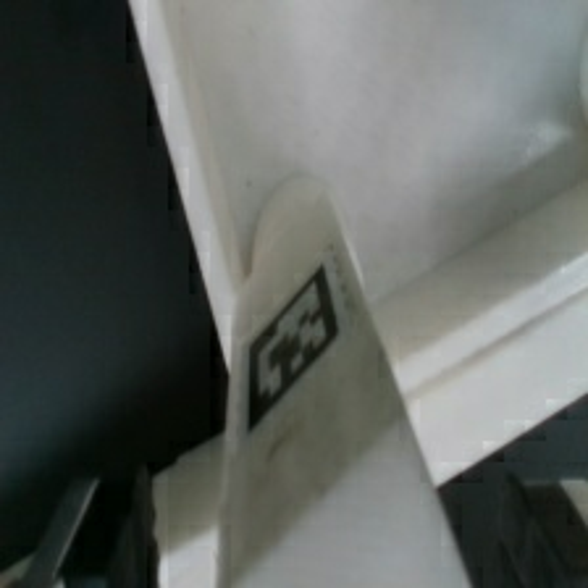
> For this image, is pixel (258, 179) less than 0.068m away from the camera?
no
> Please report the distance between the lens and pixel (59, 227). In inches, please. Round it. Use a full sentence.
The range from the camera to pixel (59, 227) is 5in.
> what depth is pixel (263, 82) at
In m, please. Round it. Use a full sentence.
The camera sees pixel (263, 82) at a depth of 0.13m.
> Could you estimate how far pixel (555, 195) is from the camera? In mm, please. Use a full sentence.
The camera is separated from pixel (555, 195) by 145mm.
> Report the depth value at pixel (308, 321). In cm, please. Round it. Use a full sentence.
The camera sees pixel (308, 321) at a depth of 9cm.
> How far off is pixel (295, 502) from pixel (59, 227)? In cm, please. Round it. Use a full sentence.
The actual distance between pixel (59, 227) and pixel (295, 502) is close to 11cm.
